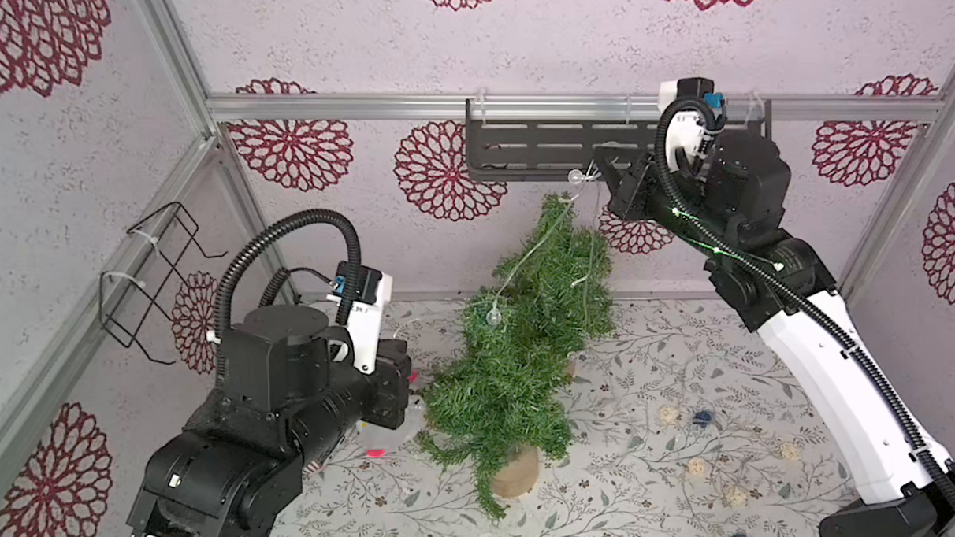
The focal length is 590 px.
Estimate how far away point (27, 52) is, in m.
0.637
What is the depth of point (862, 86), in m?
0.946
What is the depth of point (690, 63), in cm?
91.6
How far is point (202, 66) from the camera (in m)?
0.907
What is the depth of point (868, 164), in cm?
105.2
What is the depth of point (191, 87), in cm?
89.8
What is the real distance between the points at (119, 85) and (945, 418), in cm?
134.1
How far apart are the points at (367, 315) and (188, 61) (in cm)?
66.1
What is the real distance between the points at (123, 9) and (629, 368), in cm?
94.2
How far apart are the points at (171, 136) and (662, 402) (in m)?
0.904
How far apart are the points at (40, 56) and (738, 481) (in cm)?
108.4
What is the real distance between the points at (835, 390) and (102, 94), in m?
0.921
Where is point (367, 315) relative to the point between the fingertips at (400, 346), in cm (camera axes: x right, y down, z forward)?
-0.3, -2.7, -10.7
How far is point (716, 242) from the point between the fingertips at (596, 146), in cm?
19.5
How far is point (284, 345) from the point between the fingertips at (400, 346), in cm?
22.2
